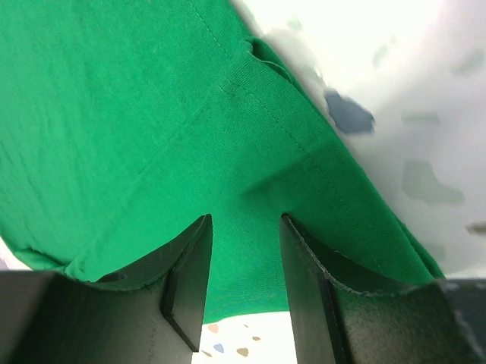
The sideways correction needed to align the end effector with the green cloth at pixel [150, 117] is 5.5 centimeters to the left.
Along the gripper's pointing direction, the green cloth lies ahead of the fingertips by 5.8 centimeters.
